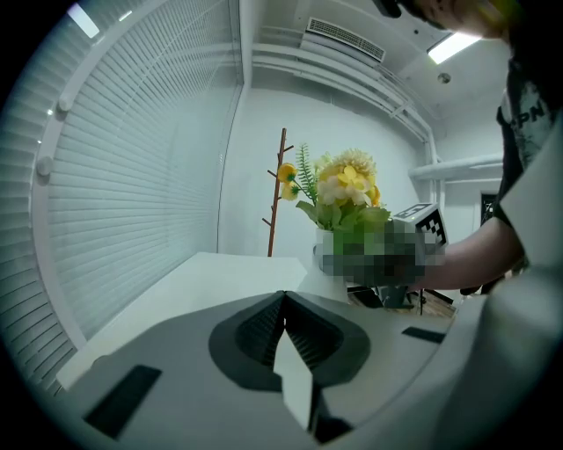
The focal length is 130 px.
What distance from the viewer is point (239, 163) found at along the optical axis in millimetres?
1503

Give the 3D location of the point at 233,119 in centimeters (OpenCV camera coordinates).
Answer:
(-64.7, -140.2, 143.9)

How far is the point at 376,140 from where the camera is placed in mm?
1604

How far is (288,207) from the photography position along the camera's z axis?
1.604 meters

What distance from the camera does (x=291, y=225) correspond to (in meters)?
1.629

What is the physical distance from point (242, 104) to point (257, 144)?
28.38 inches

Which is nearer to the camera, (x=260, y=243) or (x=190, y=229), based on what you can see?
(x=190, y=229)

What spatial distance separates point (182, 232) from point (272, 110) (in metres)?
1.848

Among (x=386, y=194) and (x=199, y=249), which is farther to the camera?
(x=386, y=194)

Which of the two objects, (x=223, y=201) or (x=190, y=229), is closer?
(x=190, y=229)

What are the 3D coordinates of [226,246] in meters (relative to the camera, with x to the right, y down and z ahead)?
(-0.693, 0.272, 1.571)

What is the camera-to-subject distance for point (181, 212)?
73.4 centimetres

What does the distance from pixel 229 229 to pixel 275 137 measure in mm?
1310

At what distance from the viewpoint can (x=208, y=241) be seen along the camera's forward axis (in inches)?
44.29

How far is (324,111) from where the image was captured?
151.6 cm

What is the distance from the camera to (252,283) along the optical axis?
610 mm

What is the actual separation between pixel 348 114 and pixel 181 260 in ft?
8.685

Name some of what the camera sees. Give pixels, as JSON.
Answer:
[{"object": "flowers", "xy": [345, 189]}, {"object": "wooden coat stand", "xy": [274, 189]}]
